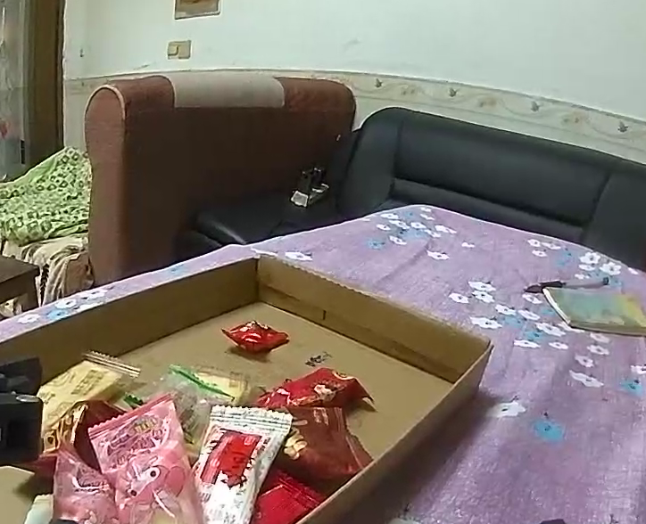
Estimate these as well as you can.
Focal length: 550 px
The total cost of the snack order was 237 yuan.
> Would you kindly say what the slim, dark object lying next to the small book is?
A pen
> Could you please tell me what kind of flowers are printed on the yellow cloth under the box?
The cloth is actually purple, with white and blue flowers printed on it.
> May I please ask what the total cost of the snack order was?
237 yuan
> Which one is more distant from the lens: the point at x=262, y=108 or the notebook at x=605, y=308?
point at x=262, y=108
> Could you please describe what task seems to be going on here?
It looks like wrapped snacks are being picked up from or placed into a cardboard box.
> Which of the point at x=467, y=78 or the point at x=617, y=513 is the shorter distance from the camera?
point at x=617, y=513
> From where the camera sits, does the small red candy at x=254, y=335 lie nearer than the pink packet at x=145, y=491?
No.
